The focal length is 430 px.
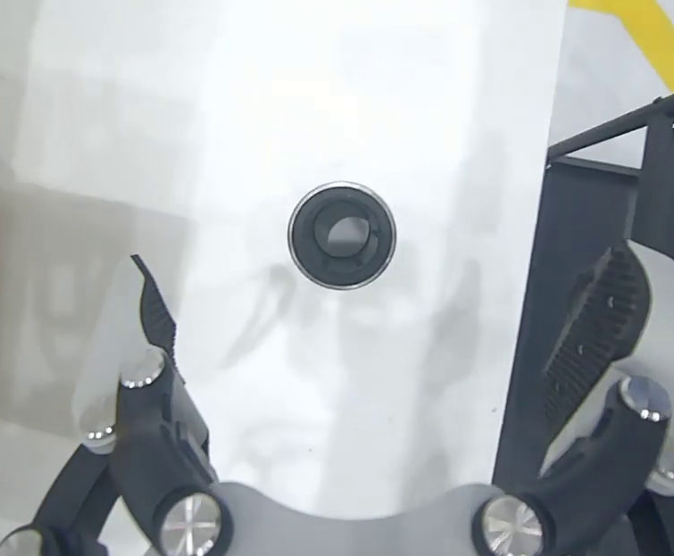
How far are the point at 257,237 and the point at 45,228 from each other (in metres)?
0.131

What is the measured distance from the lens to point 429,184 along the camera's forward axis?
0.856 feet

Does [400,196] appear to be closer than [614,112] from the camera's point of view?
Yes

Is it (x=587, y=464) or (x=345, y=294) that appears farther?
(x=345, y=294)

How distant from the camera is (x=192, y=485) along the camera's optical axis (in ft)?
0.234

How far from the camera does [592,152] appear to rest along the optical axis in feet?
2.814

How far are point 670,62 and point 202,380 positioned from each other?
115.9 centimetres

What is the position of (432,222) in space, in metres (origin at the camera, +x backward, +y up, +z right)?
(-0.265, 0.034, 0.058)

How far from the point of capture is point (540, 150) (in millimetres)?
255

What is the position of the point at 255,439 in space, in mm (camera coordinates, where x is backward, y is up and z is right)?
(-290, -105, -54)

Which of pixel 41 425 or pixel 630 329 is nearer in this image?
pixel 630 329

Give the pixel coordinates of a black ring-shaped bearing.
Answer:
(344,236)

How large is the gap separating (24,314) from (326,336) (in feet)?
0.625

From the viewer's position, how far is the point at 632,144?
854 mm

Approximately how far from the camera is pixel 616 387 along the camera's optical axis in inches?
2.85

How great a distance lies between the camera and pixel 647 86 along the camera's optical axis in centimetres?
85.5

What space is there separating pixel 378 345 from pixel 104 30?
0.258 m

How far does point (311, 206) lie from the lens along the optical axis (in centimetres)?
19.7
